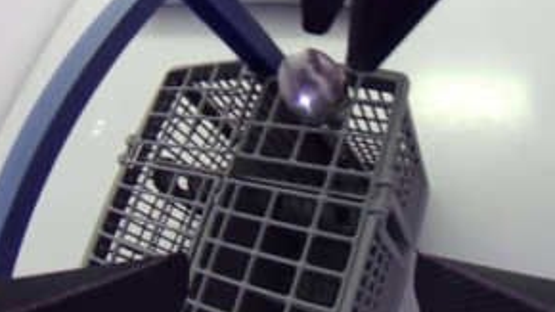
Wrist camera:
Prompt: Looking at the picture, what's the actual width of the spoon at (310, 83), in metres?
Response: Approximately 0.030 metres

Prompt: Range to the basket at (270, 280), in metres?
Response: Approximately 0.180 metres

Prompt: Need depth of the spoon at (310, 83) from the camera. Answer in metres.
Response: Approximately 0.184 metres

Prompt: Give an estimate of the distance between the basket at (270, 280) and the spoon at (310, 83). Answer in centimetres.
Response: Approximately 8.6 centimetres

